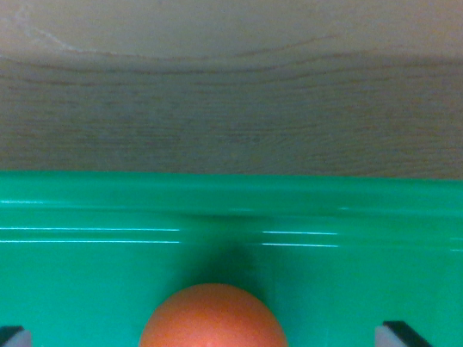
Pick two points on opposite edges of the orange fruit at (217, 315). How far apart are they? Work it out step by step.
True span ≈ 5.6 cm
Opposite edges: (152, 315), (273, 315)
Span in pixels = 273 - 152 = 121 px
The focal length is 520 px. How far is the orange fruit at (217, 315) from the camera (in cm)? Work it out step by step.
Distance from the camera = focal length · true span / span in pixels = 520 · 5.6 / 121 = 24.1 cm
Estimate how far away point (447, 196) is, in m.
0.170
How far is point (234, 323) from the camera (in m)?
0.230
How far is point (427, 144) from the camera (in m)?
0.301
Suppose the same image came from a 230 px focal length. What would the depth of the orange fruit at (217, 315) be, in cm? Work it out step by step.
Distance from the camera = focal length · true span / span in pixels = 230 · 5.6 / 121 = 10.6 cm
